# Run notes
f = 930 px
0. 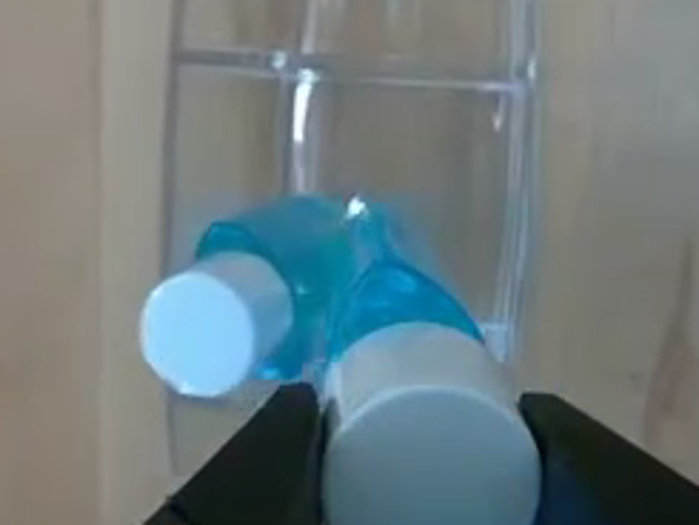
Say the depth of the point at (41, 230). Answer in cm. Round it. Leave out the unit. 22
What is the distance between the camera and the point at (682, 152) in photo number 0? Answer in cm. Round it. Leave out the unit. 19
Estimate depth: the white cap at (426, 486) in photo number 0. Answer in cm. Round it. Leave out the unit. 9
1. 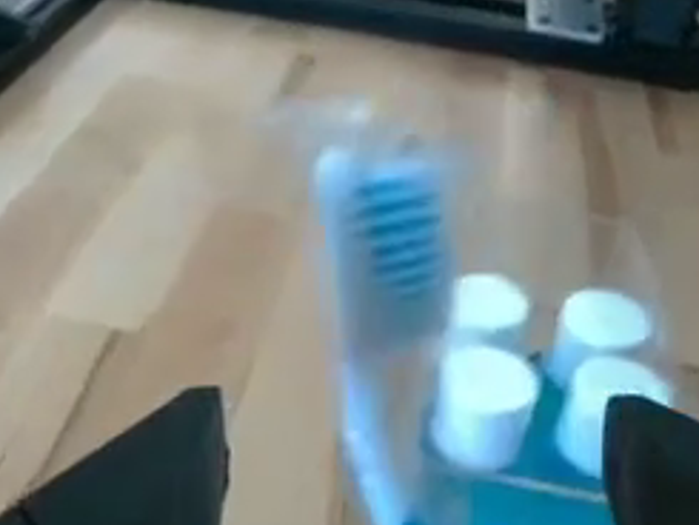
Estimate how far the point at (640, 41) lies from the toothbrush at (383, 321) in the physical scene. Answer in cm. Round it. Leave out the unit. 52
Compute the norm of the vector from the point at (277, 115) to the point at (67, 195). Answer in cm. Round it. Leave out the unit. 13
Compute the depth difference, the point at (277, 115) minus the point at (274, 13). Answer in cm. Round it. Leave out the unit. -11
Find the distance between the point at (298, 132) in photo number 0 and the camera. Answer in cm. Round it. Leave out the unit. 21
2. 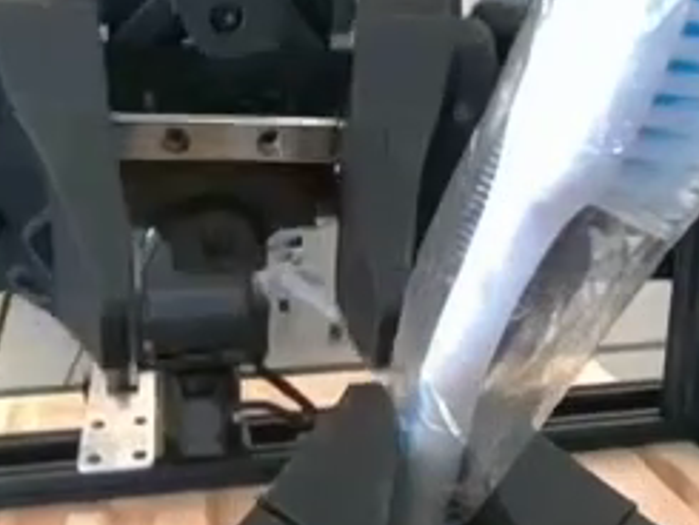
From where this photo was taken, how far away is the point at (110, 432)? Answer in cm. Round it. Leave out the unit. 65
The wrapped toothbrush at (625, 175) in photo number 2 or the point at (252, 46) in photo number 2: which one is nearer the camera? wrapped toothbrush at (625, 175) in photo number 2
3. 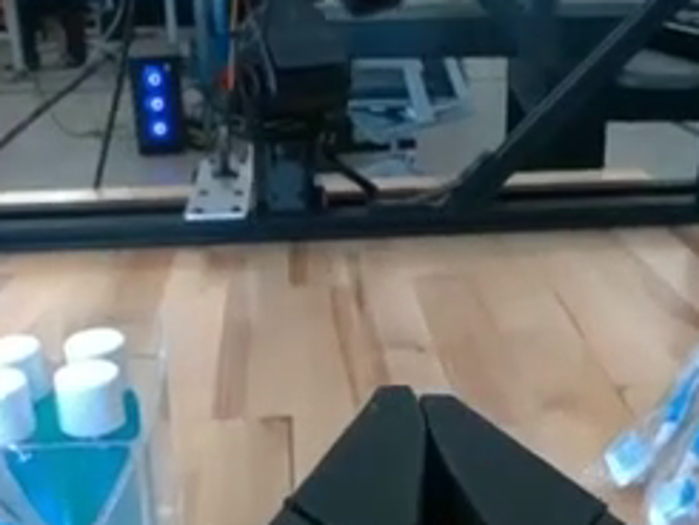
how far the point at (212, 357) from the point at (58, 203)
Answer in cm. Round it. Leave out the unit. 23
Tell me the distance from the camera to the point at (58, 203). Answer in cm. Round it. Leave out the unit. 61
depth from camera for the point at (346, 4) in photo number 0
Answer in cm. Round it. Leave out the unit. 20
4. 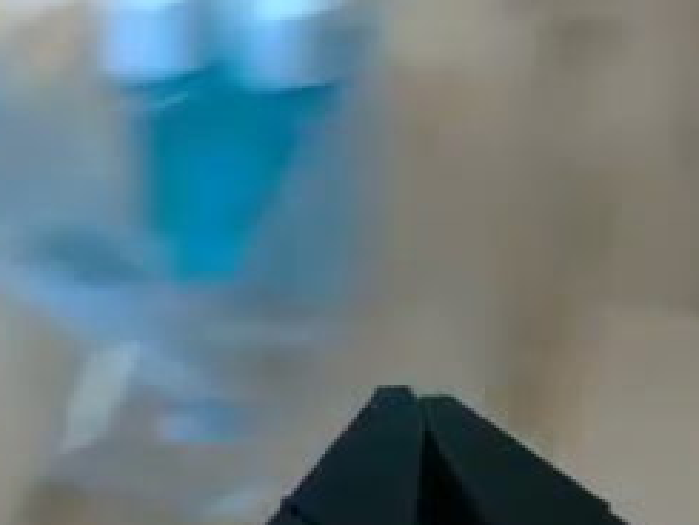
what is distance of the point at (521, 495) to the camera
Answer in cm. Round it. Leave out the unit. 8
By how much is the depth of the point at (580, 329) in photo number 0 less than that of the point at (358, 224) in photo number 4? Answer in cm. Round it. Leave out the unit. 12
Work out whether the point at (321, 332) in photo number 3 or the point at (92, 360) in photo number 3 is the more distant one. point at (321, 332) in photo number 3
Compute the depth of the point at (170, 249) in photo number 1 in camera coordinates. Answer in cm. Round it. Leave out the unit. 40
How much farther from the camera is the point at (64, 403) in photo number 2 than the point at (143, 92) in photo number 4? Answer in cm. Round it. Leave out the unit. 51
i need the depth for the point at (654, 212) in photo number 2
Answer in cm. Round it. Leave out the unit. 8
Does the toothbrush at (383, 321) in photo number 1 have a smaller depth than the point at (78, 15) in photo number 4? yes
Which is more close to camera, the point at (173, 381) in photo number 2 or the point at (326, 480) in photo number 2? point at (326, 480) in photo number 2
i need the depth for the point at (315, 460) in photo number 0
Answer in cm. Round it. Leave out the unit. 9
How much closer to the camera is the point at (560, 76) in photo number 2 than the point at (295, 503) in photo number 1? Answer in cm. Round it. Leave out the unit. 22
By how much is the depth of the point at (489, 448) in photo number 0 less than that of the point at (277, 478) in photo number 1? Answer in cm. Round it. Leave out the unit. 21
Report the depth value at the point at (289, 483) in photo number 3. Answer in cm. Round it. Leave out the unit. 35
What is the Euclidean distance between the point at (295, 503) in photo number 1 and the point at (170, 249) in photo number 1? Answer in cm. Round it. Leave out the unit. 14
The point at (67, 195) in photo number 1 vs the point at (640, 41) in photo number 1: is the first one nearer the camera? yes
